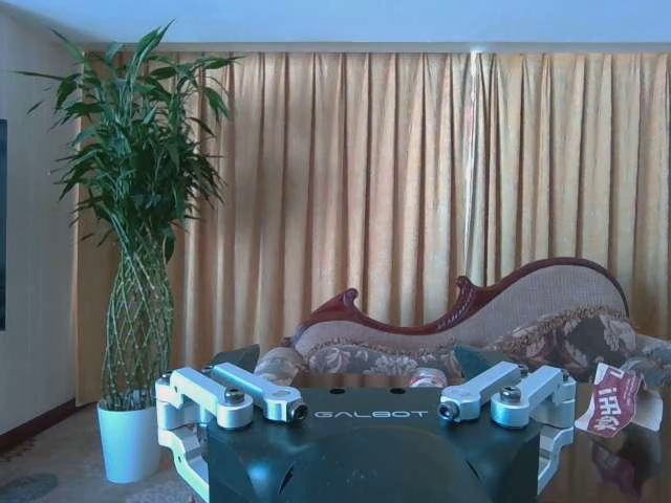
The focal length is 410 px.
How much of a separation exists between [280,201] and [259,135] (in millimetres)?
442

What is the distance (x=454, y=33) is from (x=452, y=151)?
65.9 cm

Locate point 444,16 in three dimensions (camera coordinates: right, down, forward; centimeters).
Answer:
(53.8, -120.5, 204.7)

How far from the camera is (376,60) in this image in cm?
259.5

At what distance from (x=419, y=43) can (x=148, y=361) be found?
2.321 metres

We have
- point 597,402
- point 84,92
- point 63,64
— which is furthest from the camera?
point 63,64

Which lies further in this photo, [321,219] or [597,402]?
[321,219]

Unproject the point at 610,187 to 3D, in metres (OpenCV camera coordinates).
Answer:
(1.717, -0.437, 2.558)

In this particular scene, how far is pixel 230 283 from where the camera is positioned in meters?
2.642

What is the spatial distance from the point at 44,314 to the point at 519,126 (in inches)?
122.84

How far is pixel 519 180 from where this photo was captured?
259.1cm

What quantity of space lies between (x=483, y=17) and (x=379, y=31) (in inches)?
21.36

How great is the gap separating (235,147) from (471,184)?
1.507 meters

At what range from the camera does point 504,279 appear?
6.808 ft

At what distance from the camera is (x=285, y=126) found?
2.623m

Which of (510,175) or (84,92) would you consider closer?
(84,92)

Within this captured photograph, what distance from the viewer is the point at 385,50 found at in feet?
8.377

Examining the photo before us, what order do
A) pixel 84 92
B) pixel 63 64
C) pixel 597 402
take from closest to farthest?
pixel 597 402, pixel 84 92, pixel 63 64

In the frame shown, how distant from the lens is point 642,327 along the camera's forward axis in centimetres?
251.3

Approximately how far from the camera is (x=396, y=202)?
2.599 m

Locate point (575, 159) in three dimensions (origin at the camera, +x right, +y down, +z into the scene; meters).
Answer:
(1.495, -0.608, 2.563)

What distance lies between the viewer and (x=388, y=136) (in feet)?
8.482
